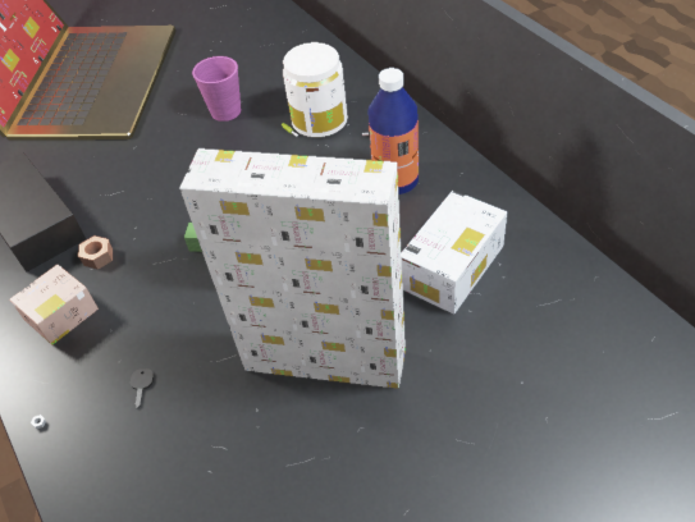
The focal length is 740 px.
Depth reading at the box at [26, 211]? About 40.5 inches from the camera.
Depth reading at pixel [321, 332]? About 31.3 inches from the camera.
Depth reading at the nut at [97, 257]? About 39.6 inches from the camera.
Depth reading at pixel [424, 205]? About 41.1 inches from the camera.
